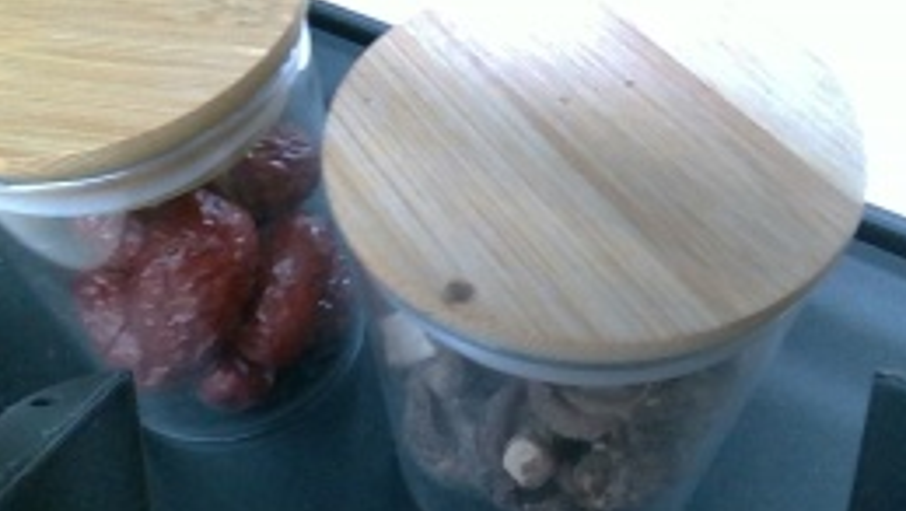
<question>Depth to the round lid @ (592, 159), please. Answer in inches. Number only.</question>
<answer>3.7</answer>
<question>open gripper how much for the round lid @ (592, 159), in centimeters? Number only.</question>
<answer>6.4</answer>
